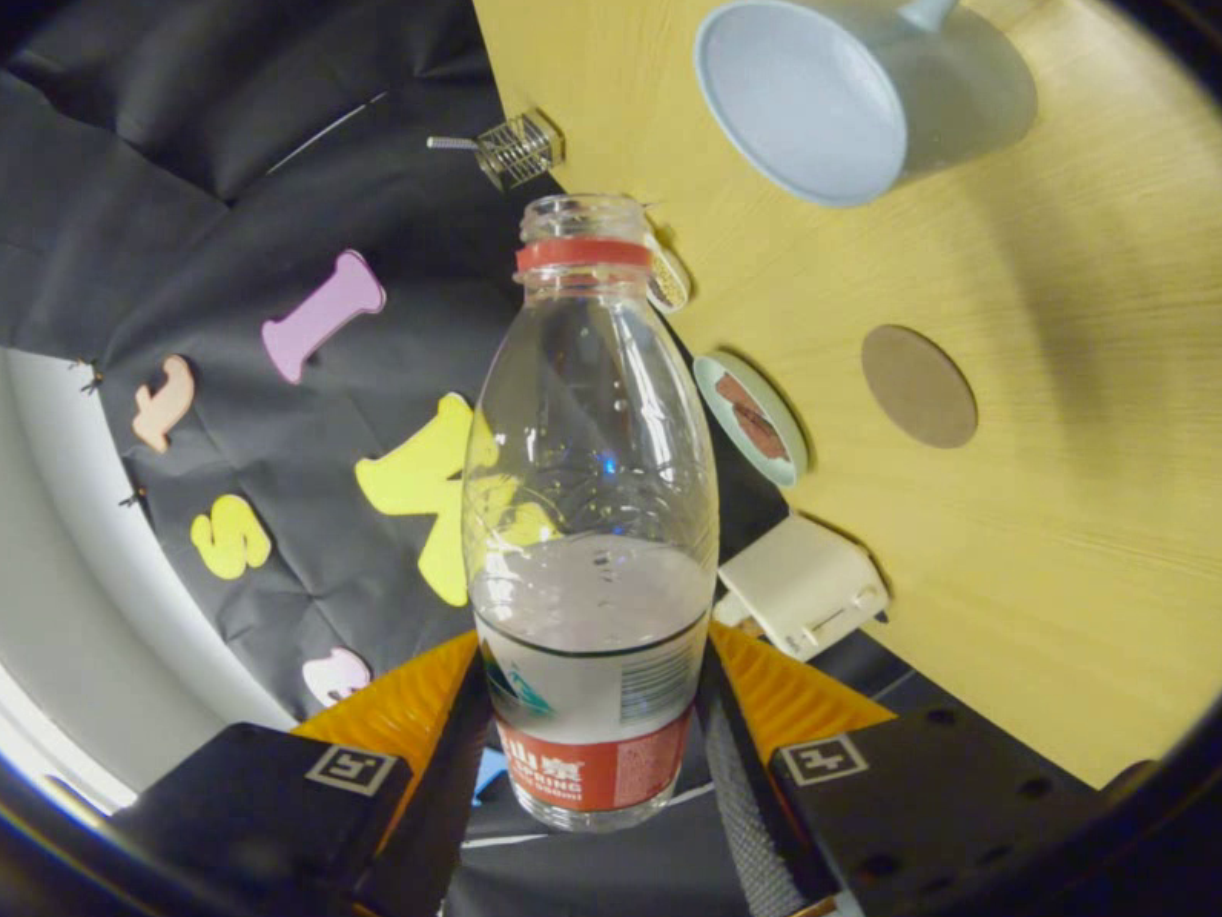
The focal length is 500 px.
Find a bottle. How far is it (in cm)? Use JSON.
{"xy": [590, 467], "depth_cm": 9.3}
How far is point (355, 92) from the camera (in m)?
0.667
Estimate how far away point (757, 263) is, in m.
0.347
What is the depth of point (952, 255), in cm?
17.8
